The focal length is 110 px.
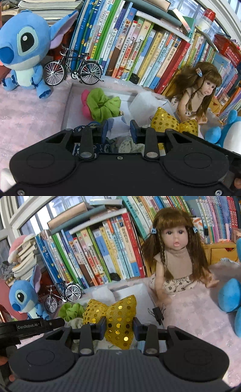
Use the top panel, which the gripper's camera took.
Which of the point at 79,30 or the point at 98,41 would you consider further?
the point at 98,41

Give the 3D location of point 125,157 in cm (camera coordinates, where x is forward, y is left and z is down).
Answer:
(5.8, -0.3, 3.6)

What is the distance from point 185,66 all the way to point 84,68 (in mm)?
366

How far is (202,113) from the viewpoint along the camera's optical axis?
0.355m

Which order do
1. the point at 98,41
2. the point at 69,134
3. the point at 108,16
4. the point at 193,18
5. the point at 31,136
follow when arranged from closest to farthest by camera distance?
1. the point at 69,134
2. the point at 31,136
3. the point at 108,16
4. the point at 98,41
5. the point at 193,18

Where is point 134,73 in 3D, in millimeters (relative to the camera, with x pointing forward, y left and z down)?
(412, -53, -80)

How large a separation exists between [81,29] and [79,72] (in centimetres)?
12.1

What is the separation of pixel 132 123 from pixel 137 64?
0.304 meters

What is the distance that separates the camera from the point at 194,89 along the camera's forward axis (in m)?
0.316

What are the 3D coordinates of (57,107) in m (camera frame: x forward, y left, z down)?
(0.217, 0.137, 0.027)

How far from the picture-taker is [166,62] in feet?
1.210

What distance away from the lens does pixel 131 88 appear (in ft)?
1.261

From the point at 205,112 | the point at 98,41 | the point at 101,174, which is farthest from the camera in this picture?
the point at 205,112

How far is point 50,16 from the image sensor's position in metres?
0.181

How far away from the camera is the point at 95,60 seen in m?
0.307

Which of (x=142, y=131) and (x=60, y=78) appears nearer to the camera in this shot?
(x=142, y=131)

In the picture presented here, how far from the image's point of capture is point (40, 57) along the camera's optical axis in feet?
0.564

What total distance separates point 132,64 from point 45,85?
0.281 m

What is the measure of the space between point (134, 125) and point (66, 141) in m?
0.070

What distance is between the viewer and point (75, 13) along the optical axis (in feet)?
0.578

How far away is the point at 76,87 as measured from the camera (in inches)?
10.05

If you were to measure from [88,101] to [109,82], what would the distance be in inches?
5.90

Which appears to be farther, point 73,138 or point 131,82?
point 131,82
